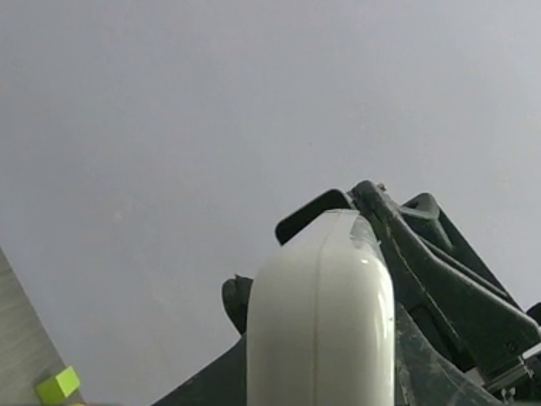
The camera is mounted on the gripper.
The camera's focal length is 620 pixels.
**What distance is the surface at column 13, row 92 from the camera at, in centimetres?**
It's 77.4 cm away.

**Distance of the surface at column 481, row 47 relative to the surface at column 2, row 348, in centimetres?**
Best guess: 66.2 cm.

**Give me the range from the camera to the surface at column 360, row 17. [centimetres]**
Around 78.3 cm.

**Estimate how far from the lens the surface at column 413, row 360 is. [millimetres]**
Depth: 97 mm.

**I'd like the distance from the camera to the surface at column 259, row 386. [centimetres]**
I'd say 6.6 cm.

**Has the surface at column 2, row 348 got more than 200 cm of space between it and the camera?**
no

